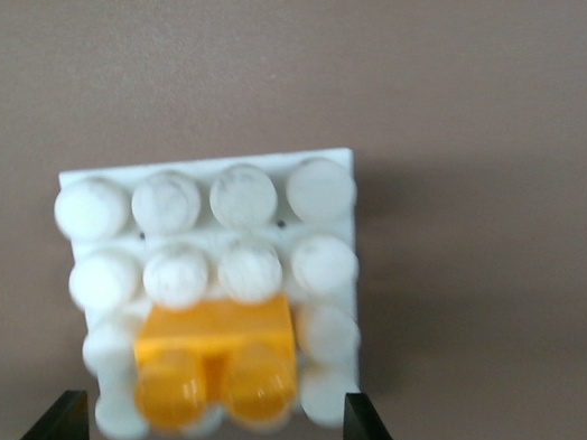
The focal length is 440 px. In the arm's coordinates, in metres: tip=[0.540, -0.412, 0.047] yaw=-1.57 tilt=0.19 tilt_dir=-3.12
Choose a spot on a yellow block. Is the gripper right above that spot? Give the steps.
Yellow block: pixel (211, 350)
Spot straight below the gripper: (219, 392)
Error right in the image ~ -0.002 m
Error up in the image ~ 0.018 m
Image right, in the arm's axes = (cos(yaw), sin(yaw)) = (cos(-1.57), sin(-1.57)) = (0.001, -1.000)
Image up, in the arm's axes = (-sin(yaw), cos(yaw)) = (1.000, 0.001)
Move = error right * image right + error up * image up = -0.002 * (0.001, -1.000) + 0.018 * (1.000, 0.001) = (0.018, 0.002) m
Goal = tip + move = (0.540, -0.412) + (0.018, 0.002) = (0.558, -0.410) m
Length of the move = sqrt(0.018**2 + 0.002**2) = 0.018 m
Lined up (within 0.02 m)? 0.018 < 0.02, so yes
